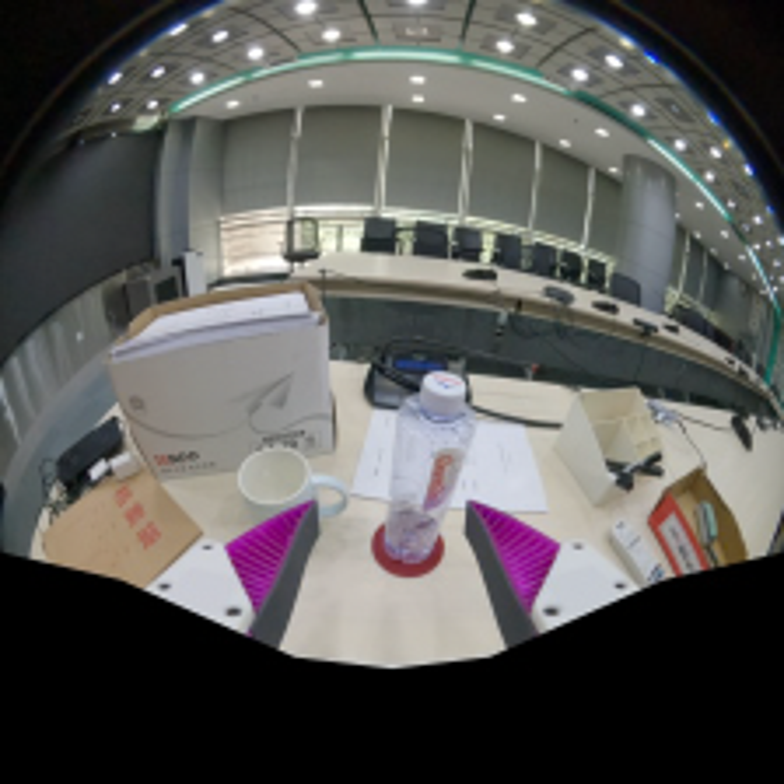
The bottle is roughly 2 inches across.
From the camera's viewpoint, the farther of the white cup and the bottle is the white cup.
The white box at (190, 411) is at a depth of 13 inches.
